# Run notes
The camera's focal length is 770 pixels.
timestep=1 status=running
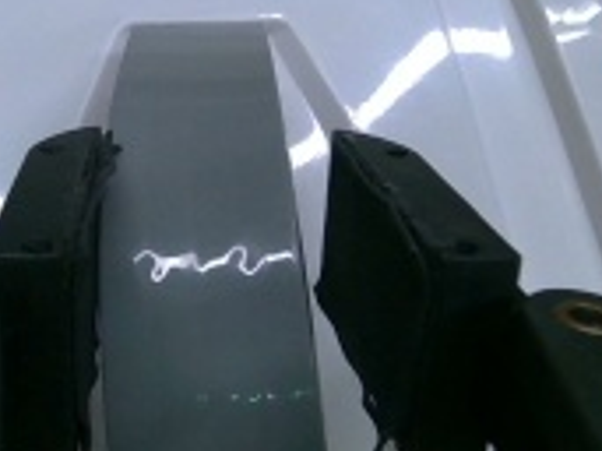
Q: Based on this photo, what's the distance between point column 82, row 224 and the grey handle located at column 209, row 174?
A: ~0.020 m.
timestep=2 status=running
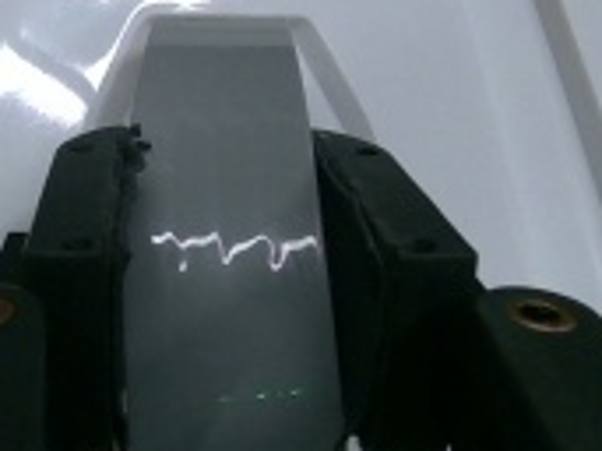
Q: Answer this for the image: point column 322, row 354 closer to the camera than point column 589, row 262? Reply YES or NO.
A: YES.
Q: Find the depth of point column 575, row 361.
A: ~0.071 m.
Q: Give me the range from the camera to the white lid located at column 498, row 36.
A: ~0.162 m.
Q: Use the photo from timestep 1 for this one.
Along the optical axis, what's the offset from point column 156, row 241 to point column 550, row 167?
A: ~0.074 m.
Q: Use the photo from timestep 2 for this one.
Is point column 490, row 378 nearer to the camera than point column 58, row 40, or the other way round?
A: Point column 490, row 378.
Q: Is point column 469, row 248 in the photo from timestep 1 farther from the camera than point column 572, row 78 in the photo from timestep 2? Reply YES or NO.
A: NO.
